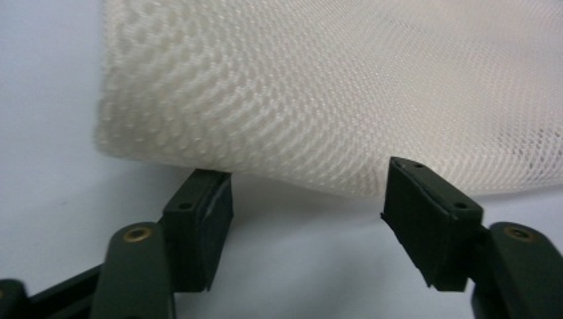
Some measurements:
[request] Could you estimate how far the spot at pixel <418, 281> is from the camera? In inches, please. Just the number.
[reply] 4.9
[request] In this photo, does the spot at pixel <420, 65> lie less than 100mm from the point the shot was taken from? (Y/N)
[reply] N
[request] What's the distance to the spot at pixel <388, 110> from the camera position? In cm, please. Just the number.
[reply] 15.4
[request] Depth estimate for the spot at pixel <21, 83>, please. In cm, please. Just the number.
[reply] 11.7
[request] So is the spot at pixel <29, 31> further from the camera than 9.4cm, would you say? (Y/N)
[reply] Y
